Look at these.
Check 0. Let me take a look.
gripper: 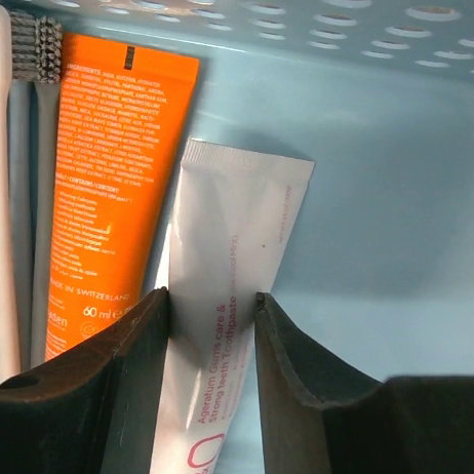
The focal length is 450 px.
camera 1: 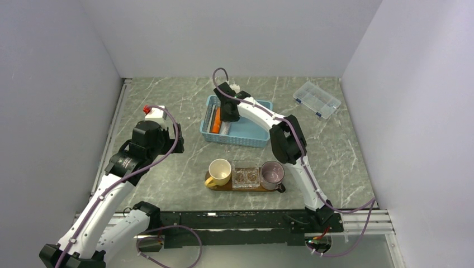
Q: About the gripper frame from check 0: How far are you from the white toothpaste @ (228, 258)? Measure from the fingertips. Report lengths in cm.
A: Roughly 2.0 cm.
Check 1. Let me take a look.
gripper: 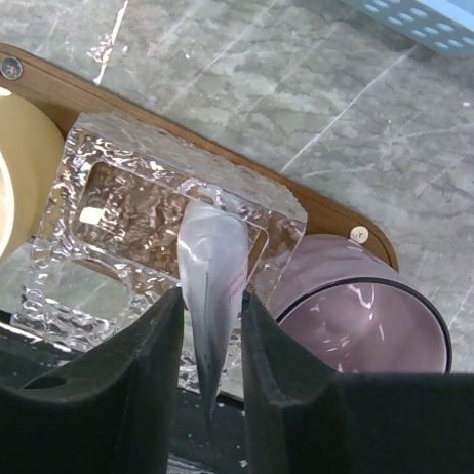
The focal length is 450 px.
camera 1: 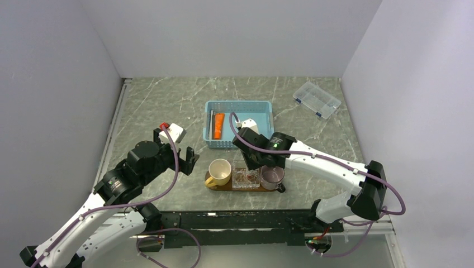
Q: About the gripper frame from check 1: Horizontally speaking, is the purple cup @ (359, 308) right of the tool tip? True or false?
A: True
